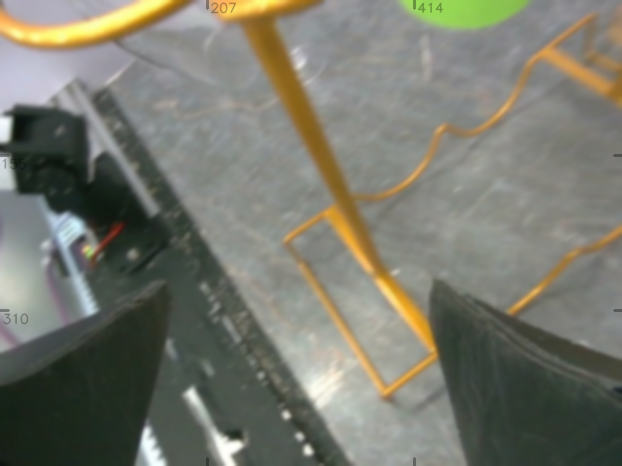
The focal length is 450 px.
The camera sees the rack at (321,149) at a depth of 19.2 centimetres.
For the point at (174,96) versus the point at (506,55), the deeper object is the point at (174,96).
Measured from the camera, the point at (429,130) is 44.6 centimetres away.
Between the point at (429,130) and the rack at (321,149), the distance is 28.6 centimetres.
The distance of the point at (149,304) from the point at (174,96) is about 54.1 centimetres.
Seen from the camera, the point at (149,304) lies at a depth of 12.7 centimetres.
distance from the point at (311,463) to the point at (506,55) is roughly 42.8 centimetres
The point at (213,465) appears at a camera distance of 36.6 centimetres.
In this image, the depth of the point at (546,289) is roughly 34.7 centimetres.
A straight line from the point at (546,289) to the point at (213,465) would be 30.5 centimetres long.
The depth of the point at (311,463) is 34.5 centimetres.
